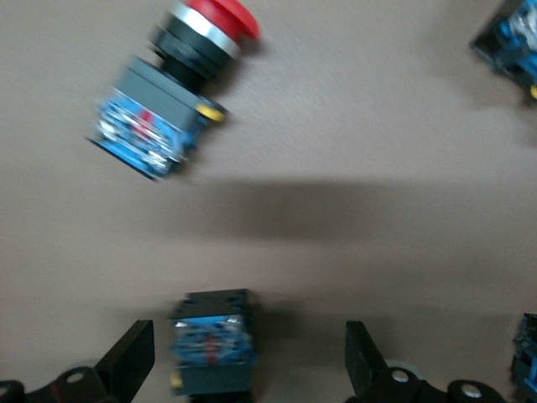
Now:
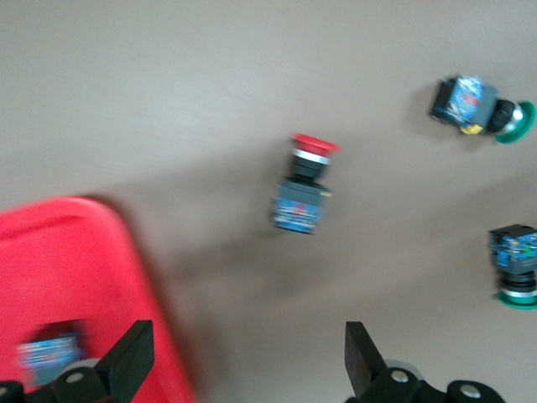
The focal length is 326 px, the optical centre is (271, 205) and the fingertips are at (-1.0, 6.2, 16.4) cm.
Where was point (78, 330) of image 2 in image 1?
out of view
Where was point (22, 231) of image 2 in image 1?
out of view
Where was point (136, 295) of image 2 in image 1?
out of view
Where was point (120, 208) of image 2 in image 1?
out of view
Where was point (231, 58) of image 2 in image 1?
out of view
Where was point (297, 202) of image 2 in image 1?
[145, 108]
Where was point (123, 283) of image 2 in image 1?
out of view
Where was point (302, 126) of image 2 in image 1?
out of view
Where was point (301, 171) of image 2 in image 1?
[175, 53]
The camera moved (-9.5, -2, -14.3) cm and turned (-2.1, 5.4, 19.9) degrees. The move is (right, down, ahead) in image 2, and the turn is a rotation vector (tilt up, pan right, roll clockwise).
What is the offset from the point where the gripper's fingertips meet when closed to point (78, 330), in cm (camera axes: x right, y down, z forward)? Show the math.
Same point in image 1: out of view, so can't triangulate
Depth ≈ 28.0 cm
Right of the camera ≈ -16.7 cm
Down from the camera ≈ 10.9 cm
From the fingertips = (right, down, depth) - fingertips = (-16.7, 10.9, 28.0) - (-1.0, 6.2, 16.4) = (-15.7, 4.7, 11.6) cm
Between the fingers? no
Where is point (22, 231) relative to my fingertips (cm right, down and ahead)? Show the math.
Same point in image 1: out of view, so can't triangulate
Depth ≈ 25.7 cm
Right of the camera ≈ -19.9 cm
Down from the camera ≈ 2.1 cm
From the fingertips = (right, down, depth) - fingertips = (-19.9, 2.1, 25.7) - (-1.0, 6.2, 16.4) = (-18.9, -4.1, 9.3) cm
Between the fingers? no
